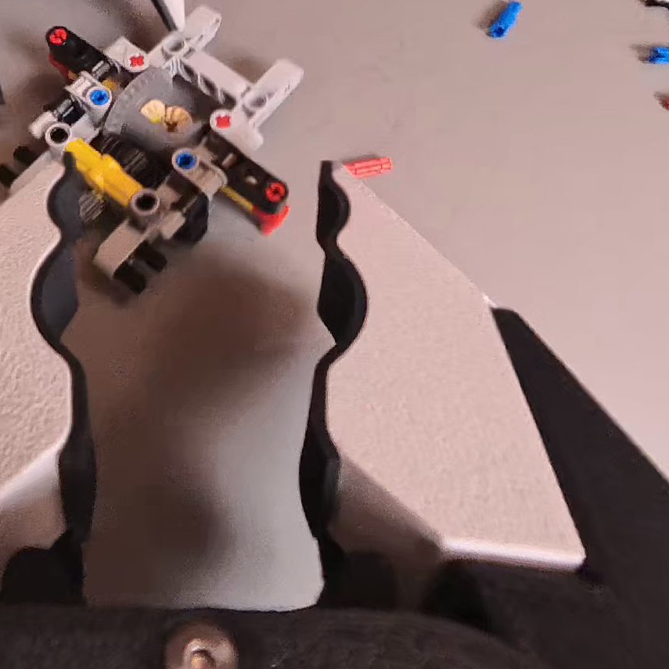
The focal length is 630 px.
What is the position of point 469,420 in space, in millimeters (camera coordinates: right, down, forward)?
(15, 9, 82)

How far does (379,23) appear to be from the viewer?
0.21m

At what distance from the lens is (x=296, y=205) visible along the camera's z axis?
18.9 cm

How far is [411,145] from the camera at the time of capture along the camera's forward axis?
7.83 inches

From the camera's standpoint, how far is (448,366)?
8.8cm

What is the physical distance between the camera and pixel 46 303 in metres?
0.09

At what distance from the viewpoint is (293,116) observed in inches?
7.72

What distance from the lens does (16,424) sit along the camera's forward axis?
70mm

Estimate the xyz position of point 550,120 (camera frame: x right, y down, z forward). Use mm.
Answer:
(66, -70, 208)

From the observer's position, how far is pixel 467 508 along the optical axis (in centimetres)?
7.3

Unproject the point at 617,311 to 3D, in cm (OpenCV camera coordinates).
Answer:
(7.5, -1.0, 19.5)

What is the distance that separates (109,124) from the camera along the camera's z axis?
16.0 centimetres

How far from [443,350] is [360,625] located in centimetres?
4.1
